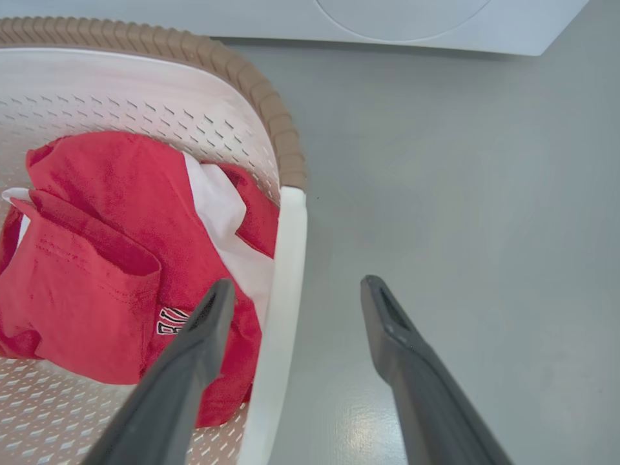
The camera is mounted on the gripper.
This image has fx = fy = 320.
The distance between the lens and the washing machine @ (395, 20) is 20.4 cm.
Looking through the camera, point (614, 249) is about 21.4 cm away.
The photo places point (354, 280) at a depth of 23.3 cm.
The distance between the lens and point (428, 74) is 23.2 cm.
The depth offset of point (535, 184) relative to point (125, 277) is 5.8 cm.
